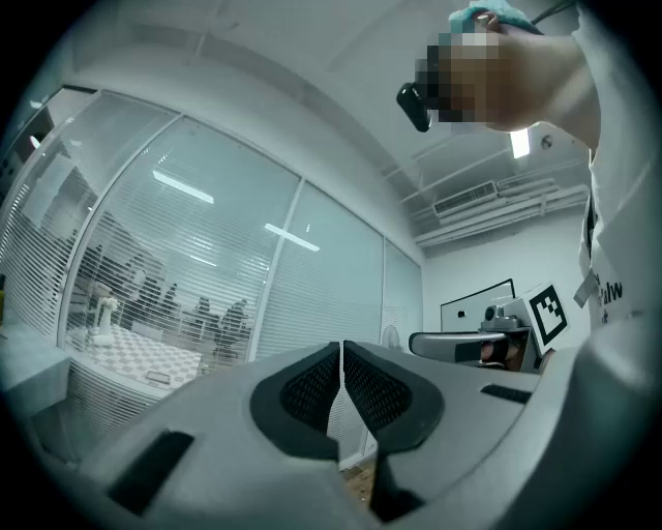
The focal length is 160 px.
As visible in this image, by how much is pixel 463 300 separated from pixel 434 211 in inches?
50.94

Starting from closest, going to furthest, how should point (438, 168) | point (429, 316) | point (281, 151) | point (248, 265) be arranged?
1. point (248, 265)
2. point (281, 151)
3. point (438, 168)
4. point (429, 316)

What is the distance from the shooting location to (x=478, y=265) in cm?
197.9

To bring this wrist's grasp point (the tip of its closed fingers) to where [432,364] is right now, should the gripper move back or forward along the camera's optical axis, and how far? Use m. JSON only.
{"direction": "back", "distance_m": 0.042}

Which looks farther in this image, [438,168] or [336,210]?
[438,168]

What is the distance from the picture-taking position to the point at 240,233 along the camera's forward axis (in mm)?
791

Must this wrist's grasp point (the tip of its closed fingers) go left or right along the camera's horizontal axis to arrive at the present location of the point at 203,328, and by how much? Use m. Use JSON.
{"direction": "left", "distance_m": 0.644}

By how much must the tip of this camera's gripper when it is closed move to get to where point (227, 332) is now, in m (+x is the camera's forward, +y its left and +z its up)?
(0.552, 0.555, -0.273)

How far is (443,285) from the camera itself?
2.33 metres

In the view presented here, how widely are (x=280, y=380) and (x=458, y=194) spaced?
267.6cm

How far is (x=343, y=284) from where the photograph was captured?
1248 millimetres

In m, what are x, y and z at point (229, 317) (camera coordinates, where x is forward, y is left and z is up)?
(0.686, 0.541, -0.250)

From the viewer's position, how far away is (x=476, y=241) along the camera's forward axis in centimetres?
209.9

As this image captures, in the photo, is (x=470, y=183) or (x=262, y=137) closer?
(x=262, y=137)

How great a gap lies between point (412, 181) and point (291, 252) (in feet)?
7.02

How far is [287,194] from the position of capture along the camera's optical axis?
1035 mm

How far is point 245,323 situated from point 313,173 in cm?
126.2

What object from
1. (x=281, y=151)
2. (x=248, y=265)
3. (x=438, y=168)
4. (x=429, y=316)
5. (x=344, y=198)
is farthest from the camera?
(x=429, y=316)

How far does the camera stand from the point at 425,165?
175.6 cm

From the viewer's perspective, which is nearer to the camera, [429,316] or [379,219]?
[379,219]

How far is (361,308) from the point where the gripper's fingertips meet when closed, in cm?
127.9

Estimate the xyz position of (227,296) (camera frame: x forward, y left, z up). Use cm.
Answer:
(69.8, 55.4, -14.5)

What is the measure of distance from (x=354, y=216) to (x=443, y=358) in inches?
58.93

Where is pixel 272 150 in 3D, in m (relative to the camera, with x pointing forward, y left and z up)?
(0.977, 0.479, 0.907)

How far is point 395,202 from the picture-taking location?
224.9 centimetres

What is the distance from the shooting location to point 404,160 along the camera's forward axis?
175.7cm

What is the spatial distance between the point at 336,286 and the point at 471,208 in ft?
7.70
